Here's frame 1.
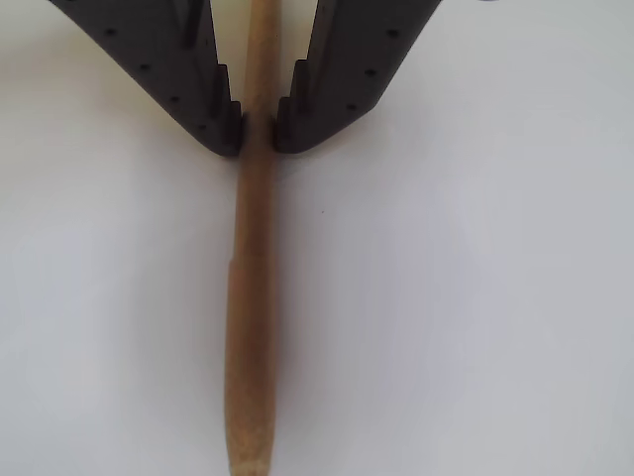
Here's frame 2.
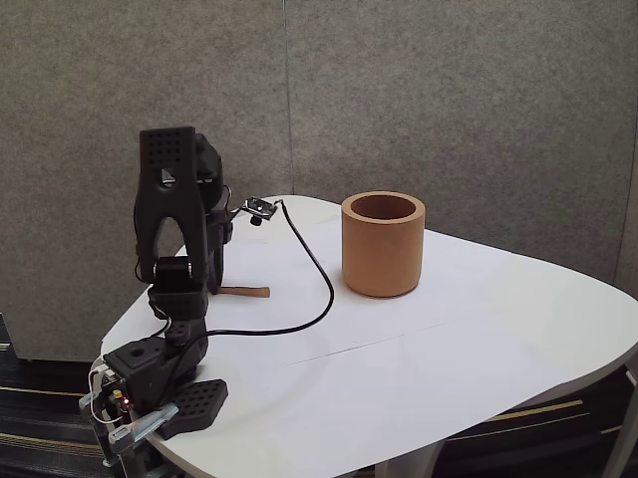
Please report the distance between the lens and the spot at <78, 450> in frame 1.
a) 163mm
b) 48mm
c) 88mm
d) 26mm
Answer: c
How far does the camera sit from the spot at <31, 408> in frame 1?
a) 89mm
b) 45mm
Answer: a
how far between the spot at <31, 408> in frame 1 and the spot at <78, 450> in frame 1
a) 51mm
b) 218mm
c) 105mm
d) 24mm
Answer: d
